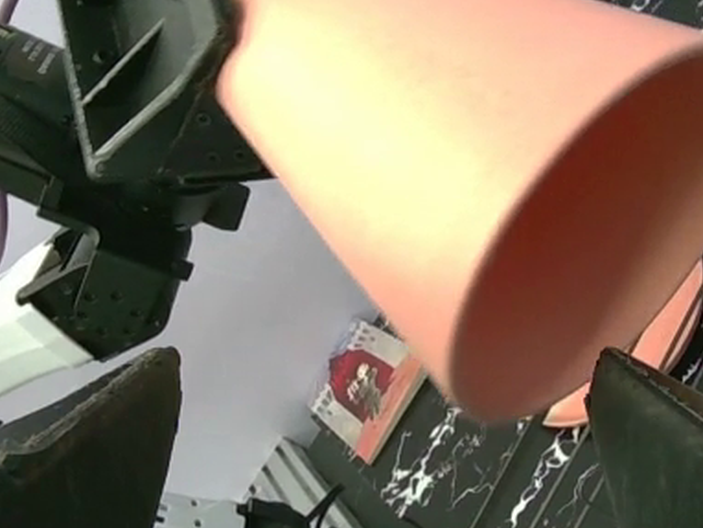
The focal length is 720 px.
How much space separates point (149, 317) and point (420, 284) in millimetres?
281

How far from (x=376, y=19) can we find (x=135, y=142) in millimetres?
100

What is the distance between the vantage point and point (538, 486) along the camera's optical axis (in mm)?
560

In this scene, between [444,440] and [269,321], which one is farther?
[269,321]

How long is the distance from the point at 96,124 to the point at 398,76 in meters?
0.133

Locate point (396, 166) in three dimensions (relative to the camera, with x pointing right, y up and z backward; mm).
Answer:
(8, 18, -131)

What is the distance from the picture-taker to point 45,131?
31.5 centimetres

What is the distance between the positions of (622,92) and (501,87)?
1.9 cm

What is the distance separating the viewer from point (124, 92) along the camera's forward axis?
0.228 meters

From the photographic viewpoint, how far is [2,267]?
0.742m

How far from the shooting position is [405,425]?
740 mm

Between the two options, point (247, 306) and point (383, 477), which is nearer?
point (383, 477)

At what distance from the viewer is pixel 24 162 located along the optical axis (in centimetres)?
31.8

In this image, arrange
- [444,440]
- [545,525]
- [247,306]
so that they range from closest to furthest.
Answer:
1. [545,525]
2. [444,440]
3. [247,306]

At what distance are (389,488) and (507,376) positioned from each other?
592mm

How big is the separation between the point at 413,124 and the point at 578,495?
470 millimetres

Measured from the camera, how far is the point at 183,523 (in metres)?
0.540

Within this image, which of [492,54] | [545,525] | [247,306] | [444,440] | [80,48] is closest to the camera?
[492,54]

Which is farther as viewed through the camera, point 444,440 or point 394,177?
point 444,440

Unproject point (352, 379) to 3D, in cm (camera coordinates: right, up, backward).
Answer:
(0.2, -13.7, -85.5)

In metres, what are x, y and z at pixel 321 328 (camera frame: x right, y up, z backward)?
(-0.037, -0.081, -0.915)

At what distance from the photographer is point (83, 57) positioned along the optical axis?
237 mm

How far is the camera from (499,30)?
0.123 m
